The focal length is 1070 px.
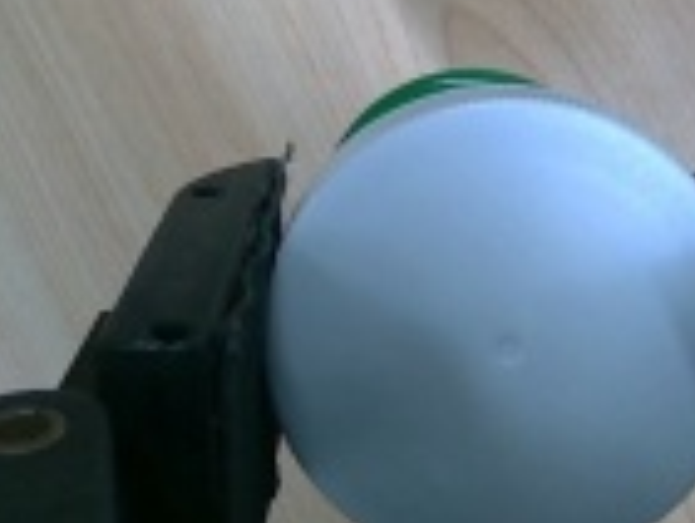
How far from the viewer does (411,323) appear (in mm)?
86

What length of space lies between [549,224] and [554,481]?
21 millimetres

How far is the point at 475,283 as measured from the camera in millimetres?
85

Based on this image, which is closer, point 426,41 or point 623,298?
point 623,298

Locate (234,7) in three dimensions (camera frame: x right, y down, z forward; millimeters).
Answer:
(-23, -52, 216)

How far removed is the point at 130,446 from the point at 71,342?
15.3 cm

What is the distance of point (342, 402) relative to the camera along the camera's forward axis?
0.288ft

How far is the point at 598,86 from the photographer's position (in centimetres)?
21.3

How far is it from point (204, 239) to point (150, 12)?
0.455 ft

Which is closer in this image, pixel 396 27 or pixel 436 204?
pixel 436 204

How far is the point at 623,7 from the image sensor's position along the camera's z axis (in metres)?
0.211

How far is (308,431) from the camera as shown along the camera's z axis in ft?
0.291

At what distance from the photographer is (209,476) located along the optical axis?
0.076m

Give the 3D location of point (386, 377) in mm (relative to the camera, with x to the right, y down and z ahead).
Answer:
(3, 9, 87)

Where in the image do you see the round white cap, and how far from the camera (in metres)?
(505,333), 0.085 metres

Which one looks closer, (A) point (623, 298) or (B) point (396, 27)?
(A) point (623, 298)

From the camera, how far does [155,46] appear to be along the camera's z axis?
0.217m

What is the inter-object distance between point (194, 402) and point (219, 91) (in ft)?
0.493
